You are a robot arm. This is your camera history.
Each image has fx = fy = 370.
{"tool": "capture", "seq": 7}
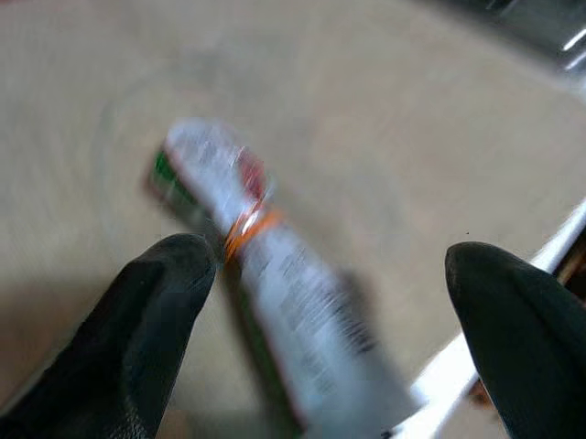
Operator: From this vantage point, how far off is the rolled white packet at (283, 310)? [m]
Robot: Roughly 0.133 m.
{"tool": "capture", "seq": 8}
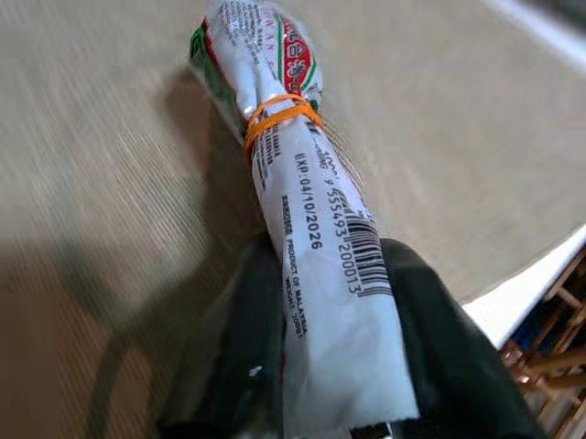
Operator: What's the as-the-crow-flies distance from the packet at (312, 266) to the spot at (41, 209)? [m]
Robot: Roughly 0.115 m.
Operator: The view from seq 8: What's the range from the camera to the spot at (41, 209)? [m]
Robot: Its depth is about 0.136 m.
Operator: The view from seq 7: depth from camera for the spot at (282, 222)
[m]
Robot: That's 0.181 m.
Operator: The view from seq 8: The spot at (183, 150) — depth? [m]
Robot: It's 0.154 m away.
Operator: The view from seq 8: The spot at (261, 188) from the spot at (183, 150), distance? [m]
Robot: 0.074 m
